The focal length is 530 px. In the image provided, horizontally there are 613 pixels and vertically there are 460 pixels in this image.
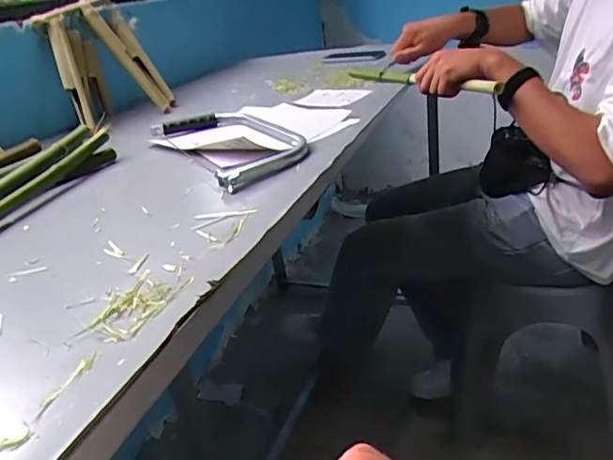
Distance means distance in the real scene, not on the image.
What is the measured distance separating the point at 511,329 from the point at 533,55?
58.2 centimetres

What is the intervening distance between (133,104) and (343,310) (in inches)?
27.25

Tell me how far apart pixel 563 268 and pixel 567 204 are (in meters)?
0.119

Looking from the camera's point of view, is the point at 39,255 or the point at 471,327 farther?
the point at 471,327

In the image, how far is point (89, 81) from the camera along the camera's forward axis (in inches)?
43.40

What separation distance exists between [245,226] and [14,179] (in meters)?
0.367

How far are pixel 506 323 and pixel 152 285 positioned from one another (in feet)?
2.628

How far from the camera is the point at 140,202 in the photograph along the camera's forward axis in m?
0.639

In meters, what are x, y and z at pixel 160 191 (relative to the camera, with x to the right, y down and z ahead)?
(-0.183, -0.049, 0.664)

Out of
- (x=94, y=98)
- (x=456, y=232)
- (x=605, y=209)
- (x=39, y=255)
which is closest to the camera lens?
(x=39, y=255)

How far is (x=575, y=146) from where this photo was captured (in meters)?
0.760

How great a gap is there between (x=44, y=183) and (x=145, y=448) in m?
0.871

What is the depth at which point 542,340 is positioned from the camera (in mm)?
1417

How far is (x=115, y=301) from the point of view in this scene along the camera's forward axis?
43.4 cm

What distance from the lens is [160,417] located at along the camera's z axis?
139.7 cm

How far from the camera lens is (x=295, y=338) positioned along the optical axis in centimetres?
152.0

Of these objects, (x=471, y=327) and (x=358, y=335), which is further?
(x=358, y=335)

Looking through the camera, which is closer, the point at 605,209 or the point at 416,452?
the point at 605,209

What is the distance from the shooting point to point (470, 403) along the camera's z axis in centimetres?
119.3

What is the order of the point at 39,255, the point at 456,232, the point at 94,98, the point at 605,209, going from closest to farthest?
the point at 39,255, the point at 605,209, the point at 456,232, the point at 94,98

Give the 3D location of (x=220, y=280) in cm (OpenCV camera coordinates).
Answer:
(-6.9, 4.0, 42.1)

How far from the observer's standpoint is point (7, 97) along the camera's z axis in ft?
3.159

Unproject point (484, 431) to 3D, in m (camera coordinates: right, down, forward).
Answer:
(0.404, 0.457, 1.199)
